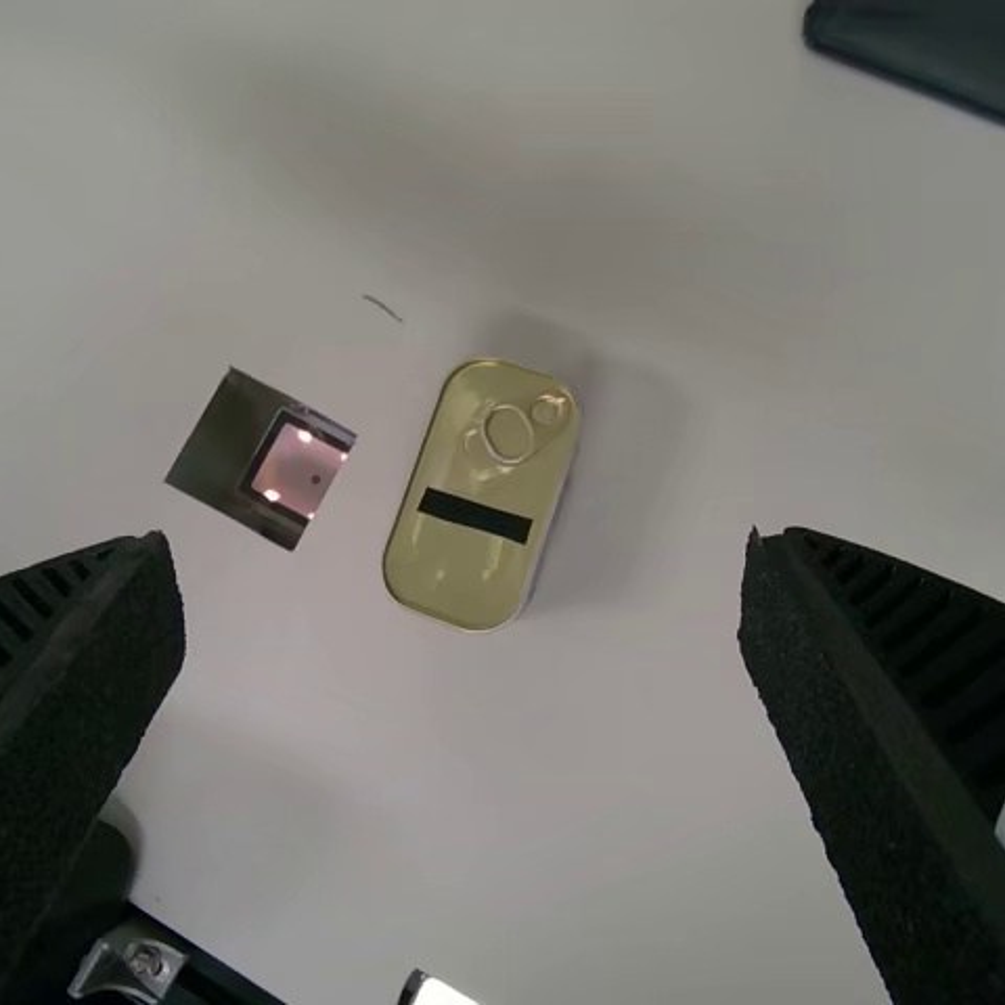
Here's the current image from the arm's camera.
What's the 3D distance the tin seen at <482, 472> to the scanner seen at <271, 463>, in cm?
11.5cm
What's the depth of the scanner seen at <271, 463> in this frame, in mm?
365mm
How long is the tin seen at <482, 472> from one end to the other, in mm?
99mm
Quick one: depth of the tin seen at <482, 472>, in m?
0.303m
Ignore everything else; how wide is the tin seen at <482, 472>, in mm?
55mm
